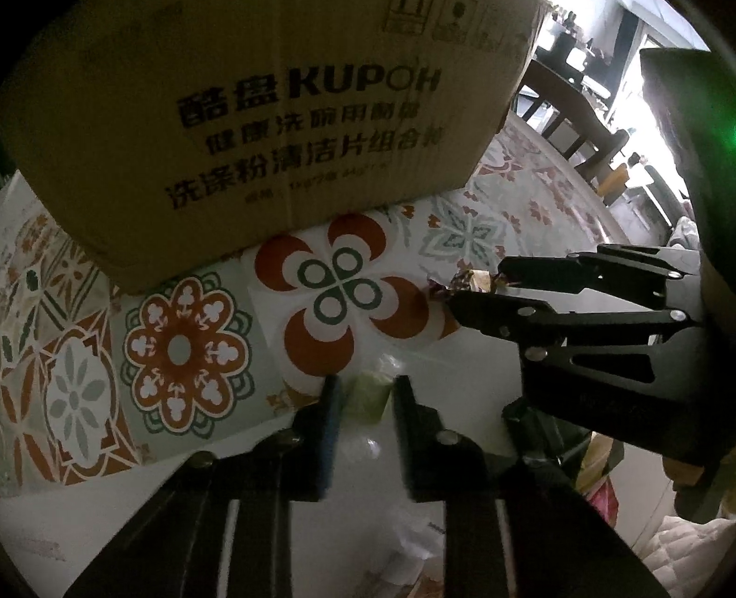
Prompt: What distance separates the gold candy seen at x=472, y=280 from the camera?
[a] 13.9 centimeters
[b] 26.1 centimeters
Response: a

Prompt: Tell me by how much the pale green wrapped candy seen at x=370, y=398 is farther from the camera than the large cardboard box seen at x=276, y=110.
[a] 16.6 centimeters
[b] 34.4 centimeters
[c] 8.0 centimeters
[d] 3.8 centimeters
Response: d

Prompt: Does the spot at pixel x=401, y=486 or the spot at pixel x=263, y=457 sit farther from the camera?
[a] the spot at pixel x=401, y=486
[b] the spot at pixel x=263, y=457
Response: a

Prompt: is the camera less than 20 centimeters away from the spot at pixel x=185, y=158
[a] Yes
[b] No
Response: a

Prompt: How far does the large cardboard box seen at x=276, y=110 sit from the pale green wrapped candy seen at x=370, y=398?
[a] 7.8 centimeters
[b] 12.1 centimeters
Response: b

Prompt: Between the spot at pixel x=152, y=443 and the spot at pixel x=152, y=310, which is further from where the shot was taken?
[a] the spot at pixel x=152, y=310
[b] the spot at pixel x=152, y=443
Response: a

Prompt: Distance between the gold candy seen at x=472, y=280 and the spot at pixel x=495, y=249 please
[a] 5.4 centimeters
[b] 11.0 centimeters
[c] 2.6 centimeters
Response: a

